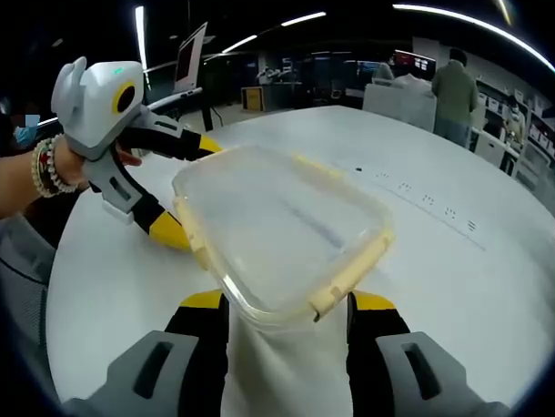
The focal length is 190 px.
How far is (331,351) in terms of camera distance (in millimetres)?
102

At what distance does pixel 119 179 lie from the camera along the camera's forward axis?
0.121 m

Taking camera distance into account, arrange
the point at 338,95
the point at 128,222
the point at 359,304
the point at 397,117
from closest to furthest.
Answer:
the point at 359,304 → the point at 128,222 → the point at 397,117 → the point at 338,95

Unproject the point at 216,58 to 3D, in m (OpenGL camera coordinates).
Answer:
(-1.780, 4.293, -4.091)

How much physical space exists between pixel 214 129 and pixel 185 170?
0.486m

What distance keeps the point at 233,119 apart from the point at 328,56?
300.8 cm

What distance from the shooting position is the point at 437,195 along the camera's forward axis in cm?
23.0

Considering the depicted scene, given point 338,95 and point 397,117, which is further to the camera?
point 338,95

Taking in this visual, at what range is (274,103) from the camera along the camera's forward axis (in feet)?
15.652

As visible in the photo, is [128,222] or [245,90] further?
[245,90]

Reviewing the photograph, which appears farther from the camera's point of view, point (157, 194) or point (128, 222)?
point (157, 194)

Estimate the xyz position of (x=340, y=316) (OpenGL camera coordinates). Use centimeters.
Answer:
(4.7, -8.2, -12.3)

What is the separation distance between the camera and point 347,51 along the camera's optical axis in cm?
342.5

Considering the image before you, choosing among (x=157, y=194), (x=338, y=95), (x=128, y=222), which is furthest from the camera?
(x=338, y=95)

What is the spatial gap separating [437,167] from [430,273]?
0.994 feet

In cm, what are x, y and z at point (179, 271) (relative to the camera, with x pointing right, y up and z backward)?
(-9.6, -6.2, -16.4)

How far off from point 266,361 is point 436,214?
0.263 metres

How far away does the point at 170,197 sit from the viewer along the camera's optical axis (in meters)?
0.273

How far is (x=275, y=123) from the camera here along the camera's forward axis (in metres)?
0.574

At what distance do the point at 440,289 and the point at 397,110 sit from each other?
1.142 metres

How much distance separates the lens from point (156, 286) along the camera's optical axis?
149 mm

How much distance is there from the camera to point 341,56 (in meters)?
3.570

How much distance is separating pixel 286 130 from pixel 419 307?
0.497m
